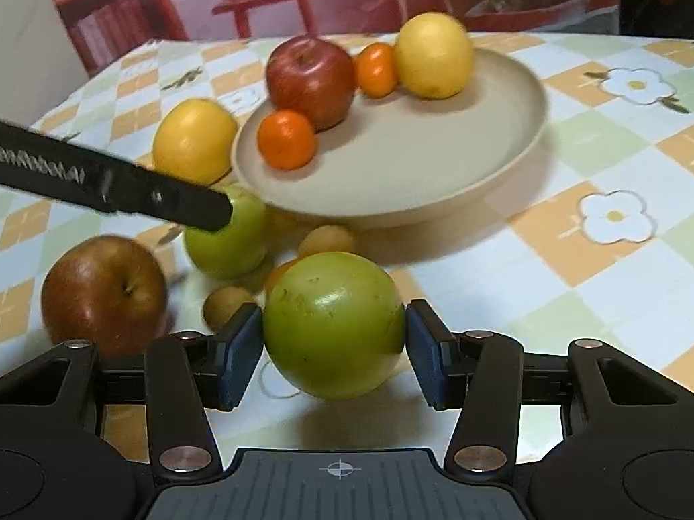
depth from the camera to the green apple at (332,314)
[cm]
12.5 cm
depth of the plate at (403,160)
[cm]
29.7 cm
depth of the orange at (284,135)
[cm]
29.9 cm
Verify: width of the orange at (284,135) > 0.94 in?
yes
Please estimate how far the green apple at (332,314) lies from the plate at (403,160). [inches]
7.3 in
